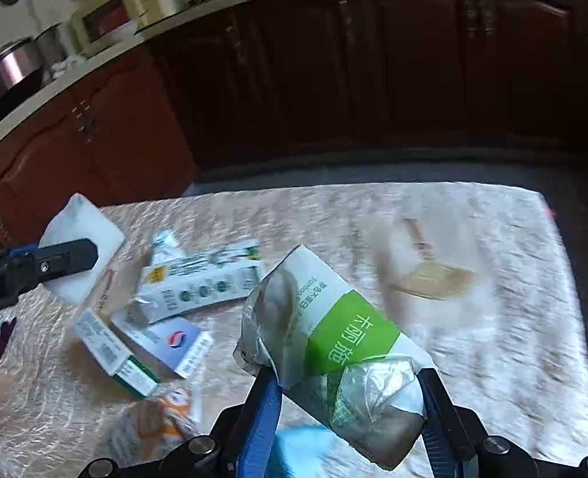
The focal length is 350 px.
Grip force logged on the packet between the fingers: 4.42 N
Operator: How much distance separates the camera from the surface at column 187, row 251?
Robot: ~38.7 centimeters.
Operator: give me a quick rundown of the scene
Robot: A gripper is holding a soft packet over a table with a light patterned cover. Several small boxes and wrapped items are scattered on the left, and a clear bag with something yellowish-brown sits further back. Dark reddish-brown cabinets and a counter are in the background.
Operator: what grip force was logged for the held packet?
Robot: 4.42 N
Operator: If I'm looking through this camera, how far away is the green-and-white tissue packet @ column 338, row 339?
Robot: ~10.7 centimeters.
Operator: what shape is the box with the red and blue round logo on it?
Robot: It's a flat rectangular box.
Operator: Work out how far the spot @ column 423, row 271 is from the camera's viewpoint.
Robot: ~27.8 centimeters.
Operator: Say whether the surface at column 337, row 387 sits closer to the lens than the tabletop @ column 511, row 283 does.
Robot: Yep.
